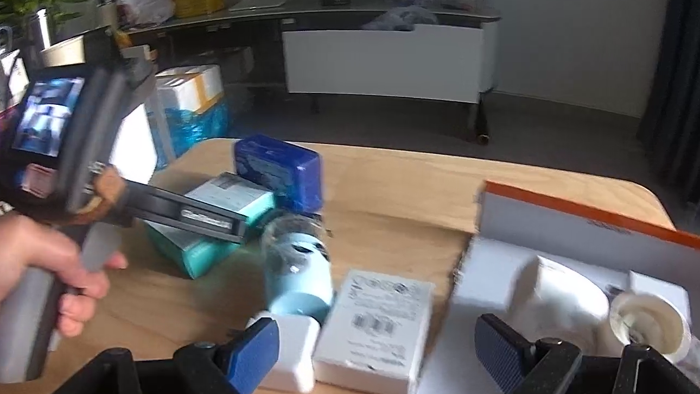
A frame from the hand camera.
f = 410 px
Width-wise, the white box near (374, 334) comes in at 5.9 centimeters.
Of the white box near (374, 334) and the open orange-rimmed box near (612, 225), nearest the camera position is the white box.
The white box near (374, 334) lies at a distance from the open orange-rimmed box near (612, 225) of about 20.6 centimeters.
